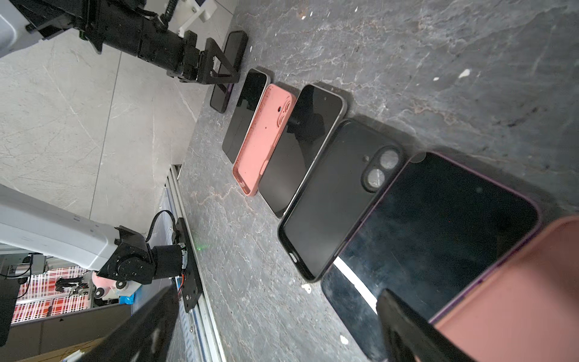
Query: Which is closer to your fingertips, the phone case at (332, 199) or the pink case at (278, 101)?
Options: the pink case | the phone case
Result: the phone case
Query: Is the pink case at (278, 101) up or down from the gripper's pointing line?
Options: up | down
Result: up
